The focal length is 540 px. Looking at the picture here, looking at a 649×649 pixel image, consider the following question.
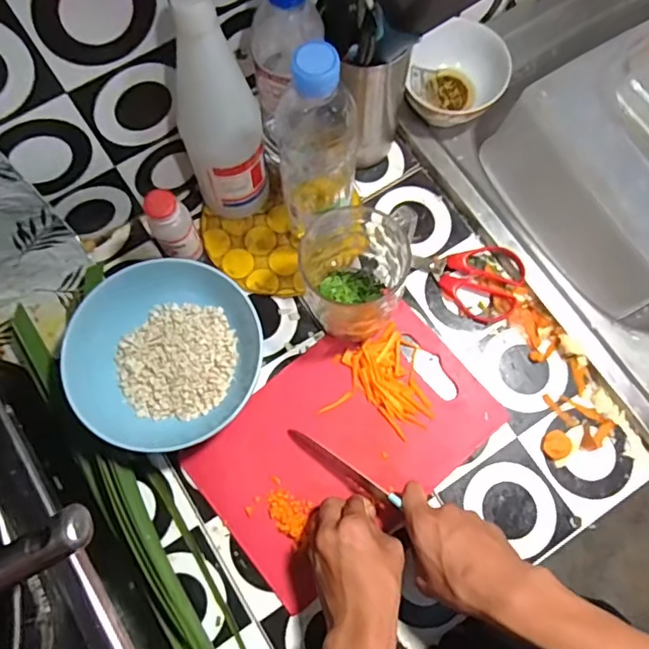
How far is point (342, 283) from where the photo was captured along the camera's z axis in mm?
541

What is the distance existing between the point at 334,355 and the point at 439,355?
0.106 meters

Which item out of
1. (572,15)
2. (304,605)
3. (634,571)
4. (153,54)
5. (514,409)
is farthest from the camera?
(634,571)

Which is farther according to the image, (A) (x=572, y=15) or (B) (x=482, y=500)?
(A) (x=572, y=15)

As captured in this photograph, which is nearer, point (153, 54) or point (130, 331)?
point (153, 54)

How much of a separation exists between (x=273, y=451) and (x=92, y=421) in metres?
0.166

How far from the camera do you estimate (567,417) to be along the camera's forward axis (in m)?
0.530

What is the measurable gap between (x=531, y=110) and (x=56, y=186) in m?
0.484

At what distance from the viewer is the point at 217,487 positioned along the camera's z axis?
51.1cm

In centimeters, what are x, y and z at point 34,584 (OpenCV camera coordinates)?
(-20.4, 18.3, 37.7)

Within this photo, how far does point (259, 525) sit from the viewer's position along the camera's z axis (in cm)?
50.0

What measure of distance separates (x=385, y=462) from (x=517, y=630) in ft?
0.601

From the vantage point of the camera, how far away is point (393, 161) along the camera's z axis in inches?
23.82

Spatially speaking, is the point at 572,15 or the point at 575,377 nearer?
the point at 575,377

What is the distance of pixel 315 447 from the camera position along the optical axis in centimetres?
51.7

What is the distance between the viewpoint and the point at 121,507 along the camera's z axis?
475mm

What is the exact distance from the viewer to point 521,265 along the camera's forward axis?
0.555 metres

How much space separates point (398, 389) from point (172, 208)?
27.0 cm

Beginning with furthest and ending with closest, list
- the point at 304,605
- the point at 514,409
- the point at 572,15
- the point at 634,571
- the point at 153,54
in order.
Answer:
the point at 634,571, the point at 572,15, the point at 514,409, the point at 304,605, the point at 153,54

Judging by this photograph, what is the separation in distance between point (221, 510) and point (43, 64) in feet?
1.292

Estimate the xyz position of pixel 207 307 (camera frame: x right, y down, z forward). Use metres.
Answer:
(-0.116, -0.017, 0.534)

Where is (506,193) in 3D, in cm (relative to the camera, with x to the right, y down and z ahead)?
(22.6, -16.3, 66.8)

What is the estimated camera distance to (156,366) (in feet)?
1.678
